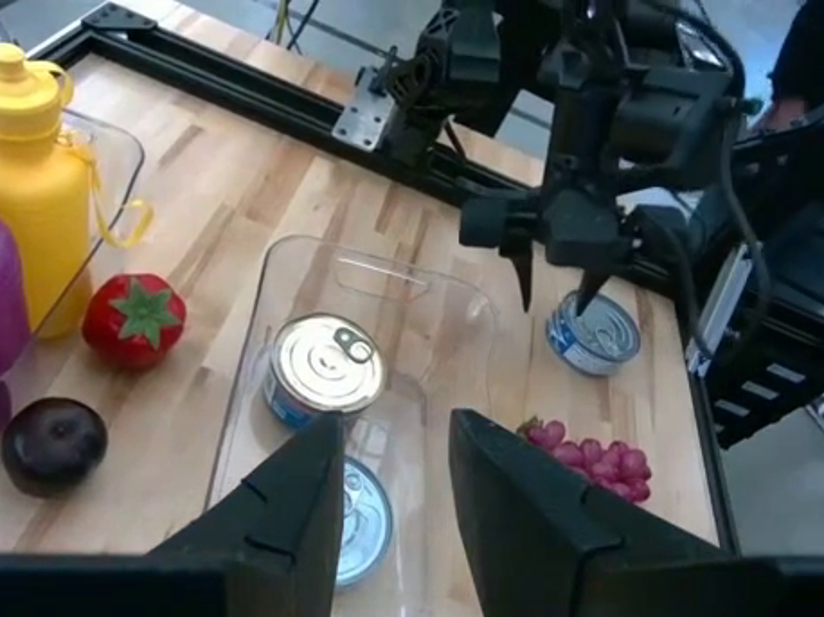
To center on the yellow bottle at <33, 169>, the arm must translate left.
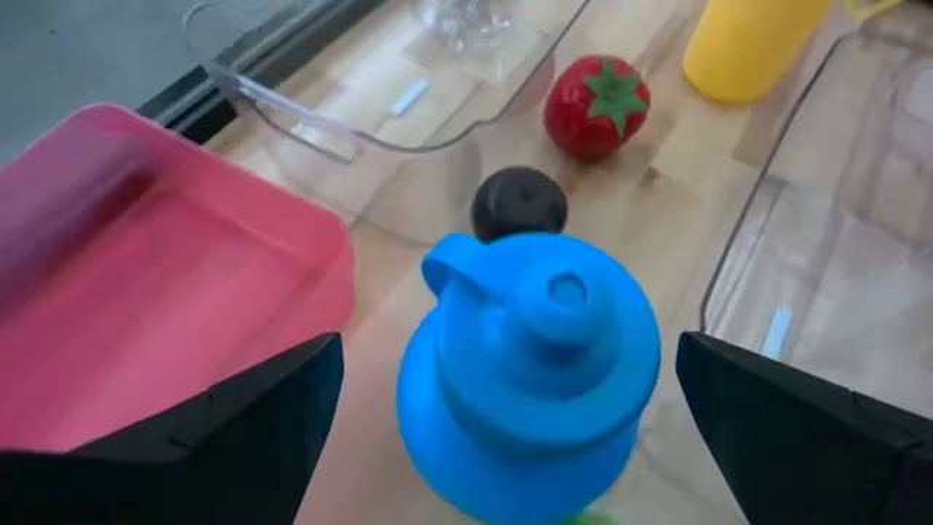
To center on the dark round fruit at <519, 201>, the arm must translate right.
